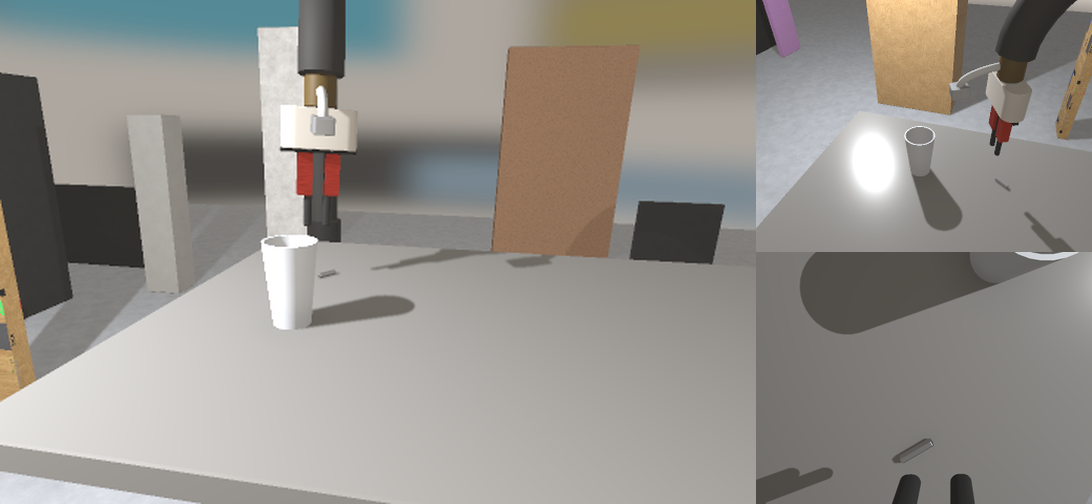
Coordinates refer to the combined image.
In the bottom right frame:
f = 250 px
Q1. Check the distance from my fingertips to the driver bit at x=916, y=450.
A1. 9.3 cm

